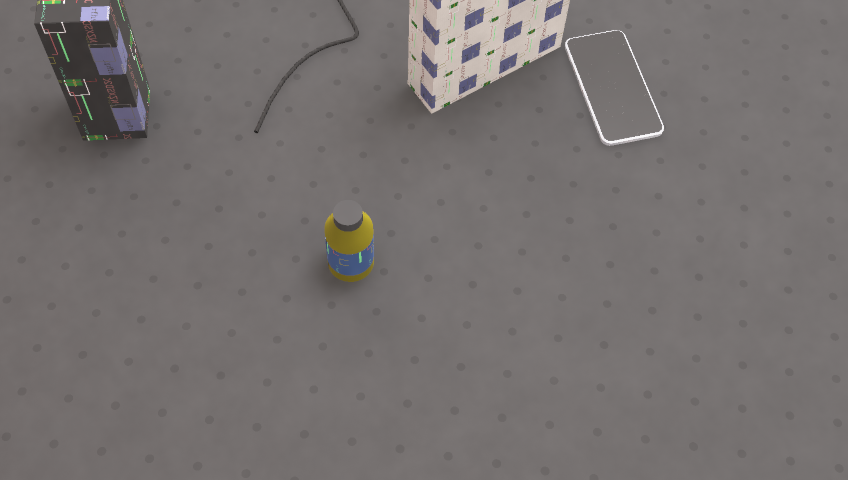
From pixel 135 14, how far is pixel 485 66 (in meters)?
0.441

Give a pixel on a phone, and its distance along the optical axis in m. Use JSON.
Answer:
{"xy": [613, 88], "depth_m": 1.341}

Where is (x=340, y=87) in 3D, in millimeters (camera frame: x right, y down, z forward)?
(-100, -182, 1341)

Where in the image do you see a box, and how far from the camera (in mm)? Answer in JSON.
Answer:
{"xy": [96, 66], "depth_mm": 1179}

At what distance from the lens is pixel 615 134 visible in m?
1.309

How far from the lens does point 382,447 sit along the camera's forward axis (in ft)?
3.690

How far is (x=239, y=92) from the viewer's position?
1.334 metres

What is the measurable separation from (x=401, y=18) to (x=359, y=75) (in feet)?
0.335

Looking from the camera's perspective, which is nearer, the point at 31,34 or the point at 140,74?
the point at 140,74

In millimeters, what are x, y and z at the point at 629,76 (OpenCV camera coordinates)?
(247, -196, 1351)

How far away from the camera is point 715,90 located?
1.354 meters

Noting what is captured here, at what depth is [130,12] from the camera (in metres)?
1.389

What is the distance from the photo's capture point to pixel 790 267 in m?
1.238

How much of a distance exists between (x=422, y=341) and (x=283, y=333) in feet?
0.480

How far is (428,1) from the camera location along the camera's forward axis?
3.853 feet

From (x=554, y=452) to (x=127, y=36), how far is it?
2.066ft

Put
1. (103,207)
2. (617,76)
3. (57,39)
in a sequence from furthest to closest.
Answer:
(617,76) → (103,207) → (57,39)

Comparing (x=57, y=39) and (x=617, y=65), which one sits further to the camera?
(x=617, y=65)

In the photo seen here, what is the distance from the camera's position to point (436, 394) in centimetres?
115.4
